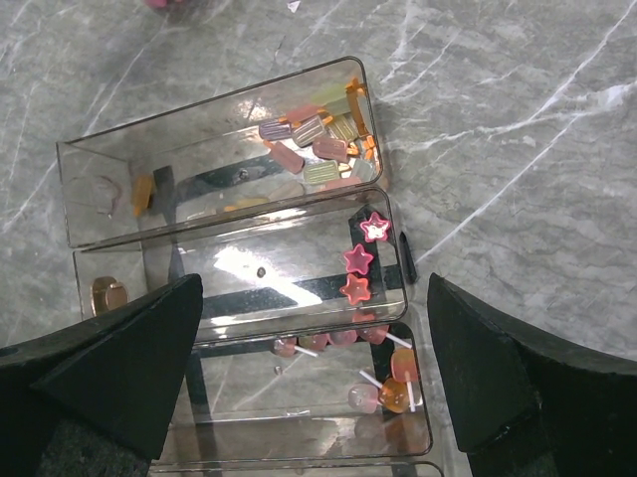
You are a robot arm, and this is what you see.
How distant is pixel <599, 20> from pixel <306, 21>?
[A] 0.200 m [B] 0.313 m
Answer: A
What's the depth of pixel <306, 21> in this frame?
[A] 0.301 m [B] 0.146 m [C] 0.071 m [D] 0.034 m
Answer: A
What is the depth value of pixel <202, 85>?
[A] 1.020 m [B] 0.326 m [C] 0.697 m [D] 0.477 m
Answer: B
